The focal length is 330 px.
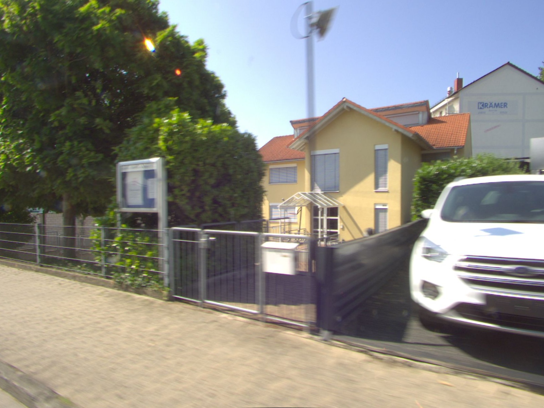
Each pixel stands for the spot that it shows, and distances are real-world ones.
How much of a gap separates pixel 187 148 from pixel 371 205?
15271 mm

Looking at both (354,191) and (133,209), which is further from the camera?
(354,191)

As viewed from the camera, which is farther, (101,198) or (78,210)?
(78,210)

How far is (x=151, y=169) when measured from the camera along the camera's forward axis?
5.23m

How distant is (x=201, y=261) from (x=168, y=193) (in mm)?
1575

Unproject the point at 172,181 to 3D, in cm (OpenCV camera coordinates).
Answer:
(-153, -34, 520)

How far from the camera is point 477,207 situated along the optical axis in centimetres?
462

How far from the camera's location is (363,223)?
62.7ft

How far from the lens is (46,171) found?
705 centimetres

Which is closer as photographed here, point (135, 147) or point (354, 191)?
point (135, 147)

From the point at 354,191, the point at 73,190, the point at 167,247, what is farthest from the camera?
the point at 354,191

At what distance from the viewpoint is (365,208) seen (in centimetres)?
1905

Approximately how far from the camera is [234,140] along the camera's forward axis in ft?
20.8

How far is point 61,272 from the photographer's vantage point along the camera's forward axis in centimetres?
661

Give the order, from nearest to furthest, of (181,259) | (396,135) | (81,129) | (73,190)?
(181,259) < (81,129) < (73,190) < (396,135)

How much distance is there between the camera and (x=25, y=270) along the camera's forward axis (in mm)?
7384

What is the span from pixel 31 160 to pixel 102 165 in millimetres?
1683

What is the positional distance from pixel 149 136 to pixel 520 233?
5.09 metres

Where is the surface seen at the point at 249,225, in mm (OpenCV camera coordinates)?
(-442, 408, 6679)

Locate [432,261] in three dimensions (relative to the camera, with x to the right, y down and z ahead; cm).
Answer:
(155, 54, 316)

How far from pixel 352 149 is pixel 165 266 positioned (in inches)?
640

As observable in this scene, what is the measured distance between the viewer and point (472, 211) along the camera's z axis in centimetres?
468

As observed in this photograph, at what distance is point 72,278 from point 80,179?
1811 millimetres
